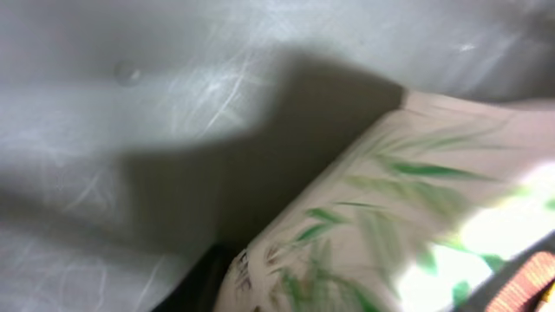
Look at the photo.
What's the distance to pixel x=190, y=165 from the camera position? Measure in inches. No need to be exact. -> 3 in
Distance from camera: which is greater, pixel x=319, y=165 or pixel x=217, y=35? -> pixel x=319, y=165
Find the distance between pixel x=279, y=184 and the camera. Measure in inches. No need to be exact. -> 4 in
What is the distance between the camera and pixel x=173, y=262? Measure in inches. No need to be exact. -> 4 in
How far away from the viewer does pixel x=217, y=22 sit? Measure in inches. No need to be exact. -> 3 in
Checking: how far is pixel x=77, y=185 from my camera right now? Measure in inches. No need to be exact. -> 3 in
